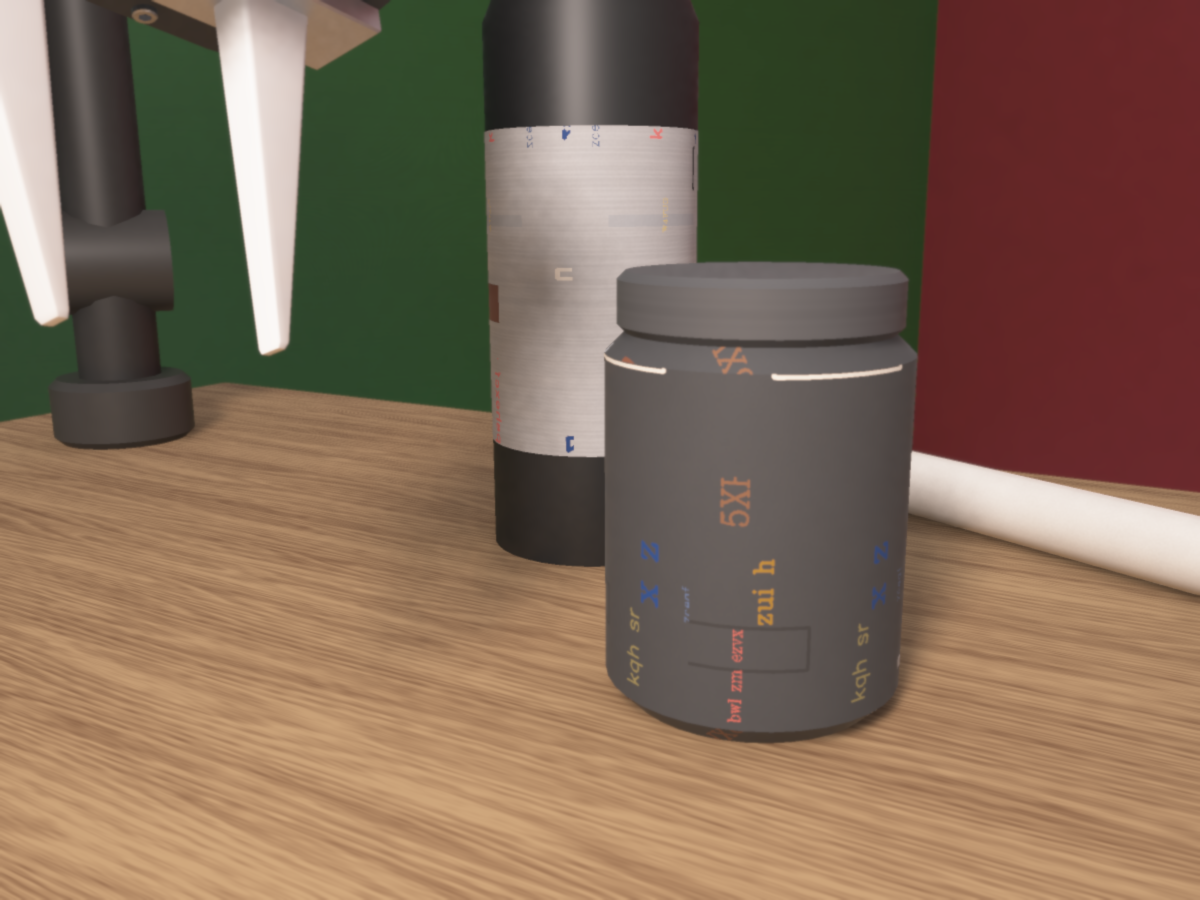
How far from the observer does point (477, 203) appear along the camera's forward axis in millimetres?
2711

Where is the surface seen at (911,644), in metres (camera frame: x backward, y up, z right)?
(-0.320, -0.057, 0.091)

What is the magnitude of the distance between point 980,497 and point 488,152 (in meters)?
0.219

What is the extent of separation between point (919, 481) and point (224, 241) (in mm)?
2264

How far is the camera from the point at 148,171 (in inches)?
91.58

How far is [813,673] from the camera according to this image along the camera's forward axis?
0.253m

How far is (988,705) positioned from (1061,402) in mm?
3095

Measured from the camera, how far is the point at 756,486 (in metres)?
0.242

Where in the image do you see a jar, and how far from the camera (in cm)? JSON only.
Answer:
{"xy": [757, 494], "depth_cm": 24.2}

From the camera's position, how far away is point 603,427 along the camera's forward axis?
0.378 m

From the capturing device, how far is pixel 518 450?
1.282 feet

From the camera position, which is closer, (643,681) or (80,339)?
(643,681)

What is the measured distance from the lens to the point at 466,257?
2.723 meters

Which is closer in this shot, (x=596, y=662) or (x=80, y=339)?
(x=596, y=662)

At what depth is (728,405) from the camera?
0.785 feet

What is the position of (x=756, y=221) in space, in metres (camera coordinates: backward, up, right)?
(-3.148, 0.654, 0.448)

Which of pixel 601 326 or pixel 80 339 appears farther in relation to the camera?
pixel 80 339

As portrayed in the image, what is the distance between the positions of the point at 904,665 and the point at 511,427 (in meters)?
0.159
